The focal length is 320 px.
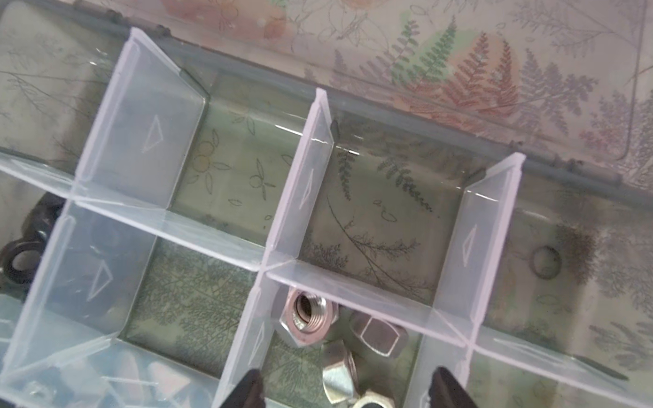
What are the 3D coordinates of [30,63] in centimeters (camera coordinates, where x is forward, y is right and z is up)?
(16.0, -13.9, 6.2)

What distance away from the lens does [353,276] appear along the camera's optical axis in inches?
6.31

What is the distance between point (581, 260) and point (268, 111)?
17.4cm

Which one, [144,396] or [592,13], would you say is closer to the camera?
[144,396]

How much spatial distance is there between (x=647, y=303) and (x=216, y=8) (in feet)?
0.891

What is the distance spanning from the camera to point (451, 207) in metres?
0.159

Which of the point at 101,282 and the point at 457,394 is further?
the point at 101,282

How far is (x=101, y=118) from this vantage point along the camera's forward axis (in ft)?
0.393

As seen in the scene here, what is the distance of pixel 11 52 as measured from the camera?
152 millimetres

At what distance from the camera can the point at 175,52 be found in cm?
13.5

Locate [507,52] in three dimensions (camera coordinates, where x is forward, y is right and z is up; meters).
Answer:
(0.167, 0.099, 0.077)

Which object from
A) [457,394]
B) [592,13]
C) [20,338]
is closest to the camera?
[457,394]

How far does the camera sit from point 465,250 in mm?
129

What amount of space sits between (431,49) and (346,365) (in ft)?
0.514

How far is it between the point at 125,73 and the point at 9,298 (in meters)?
0.135

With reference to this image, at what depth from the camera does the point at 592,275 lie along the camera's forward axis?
14.8 centimetres

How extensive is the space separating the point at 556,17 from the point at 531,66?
0.100 feet

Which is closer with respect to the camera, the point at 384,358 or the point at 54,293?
the point at 54,293

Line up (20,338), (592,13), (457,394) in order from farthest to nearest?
(592,13), (20,338), (457,394)

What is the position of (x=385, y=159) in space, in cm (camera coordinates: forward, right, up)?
(16.5, 3.2, 2.2)

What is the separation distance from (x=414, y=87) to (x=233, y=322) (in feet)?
0.492

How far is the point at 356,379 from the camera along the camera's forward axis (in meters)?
0.148

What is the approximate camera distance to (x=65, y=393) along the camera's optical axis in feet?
0.391
